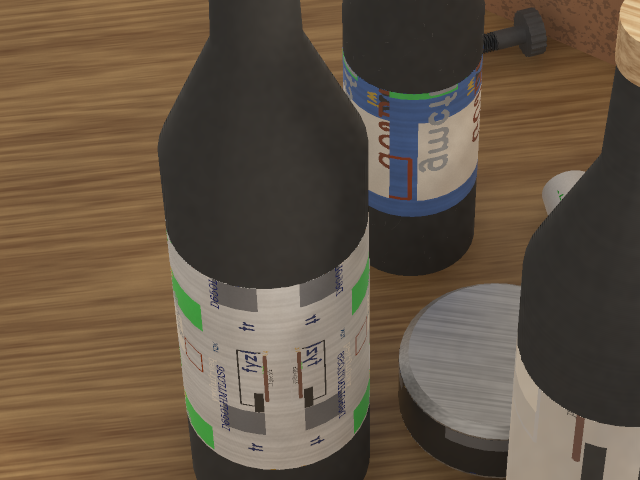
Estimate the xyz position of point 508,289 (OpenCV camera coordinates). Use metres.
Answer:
(0.082, 0.021, 0.896)

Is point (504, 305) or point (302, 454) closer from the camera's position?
point (302, 454)

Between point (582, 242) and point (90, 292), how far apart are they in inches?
13.26

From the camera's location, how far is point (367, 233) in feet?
2.53

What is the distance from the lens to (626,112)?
2.073 ft

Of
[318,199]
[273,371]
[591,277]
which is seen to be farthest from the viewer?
[273,371]

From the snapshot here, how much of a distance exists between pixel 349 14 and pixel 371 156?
7.2 cm

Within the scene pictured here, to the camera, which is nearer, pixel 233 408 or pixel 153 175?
pixel 233 408

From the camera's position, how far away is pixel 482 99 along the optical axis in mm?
1027

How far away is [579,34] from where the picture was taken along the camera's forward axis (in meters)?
1.04

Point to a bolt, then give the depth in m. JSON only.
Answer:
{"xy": [520, 34], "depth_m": 1.035}

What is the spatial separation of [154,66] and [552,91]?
20.1cm

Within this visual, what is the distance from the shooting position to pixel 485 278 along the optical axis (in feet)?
3.11

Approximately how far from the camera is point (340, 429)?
825mm

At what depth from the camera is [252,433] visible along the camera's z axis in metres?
0.81

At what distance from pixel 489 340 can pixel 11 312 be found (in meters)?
0.22

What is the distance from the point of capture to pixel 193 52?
1.05 m

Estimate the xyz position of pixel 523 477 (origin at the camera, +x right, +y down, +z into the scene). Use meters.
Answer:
(0.075, 0.087, 0.759)
